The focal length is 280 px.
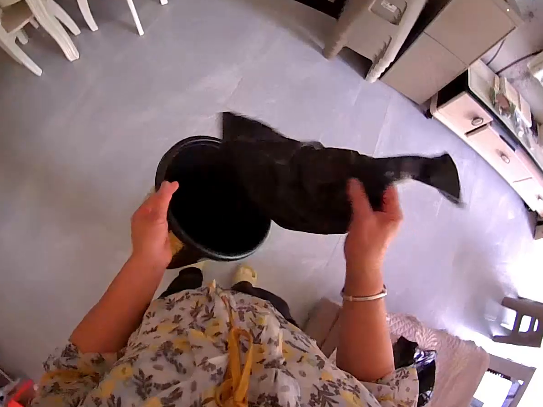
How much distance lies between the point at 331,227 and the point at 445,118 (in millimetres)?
1544

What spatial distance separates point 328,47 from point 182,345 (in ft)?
5.245

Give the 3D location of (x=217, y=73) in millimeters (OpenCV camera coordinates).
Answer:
(-283, -708, 1386)

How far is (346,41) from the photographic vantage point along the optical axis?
4.106 feet

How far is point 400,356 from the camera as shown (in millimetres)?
872

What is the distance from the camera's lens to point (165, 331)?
253 millimetres

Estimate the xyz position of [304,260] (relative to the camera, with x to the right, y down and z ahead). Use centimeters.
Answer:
(16.5, 28.3, 137.2)

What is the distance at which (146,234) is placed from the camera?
348 mm

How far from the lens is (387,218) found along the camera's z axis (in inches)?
12.44

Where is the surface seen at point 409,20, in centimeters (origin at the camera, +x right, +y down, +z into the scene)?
(69.3, -85.1, 99.9)

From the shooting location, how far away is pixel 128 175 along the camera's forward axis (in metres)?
1.209

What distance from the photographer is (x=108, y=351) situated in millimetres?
261

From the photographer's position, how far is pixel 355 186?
12.99 inches

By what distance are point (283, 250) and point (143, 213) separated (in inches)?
44.10

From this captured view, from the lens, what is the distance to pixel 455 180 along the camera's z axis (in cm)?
30.1

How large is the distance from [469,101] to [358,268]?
154.2 cm

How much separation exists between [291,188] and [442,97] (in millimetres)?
1491

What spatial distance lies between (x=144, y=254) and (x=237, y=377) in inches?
8.78
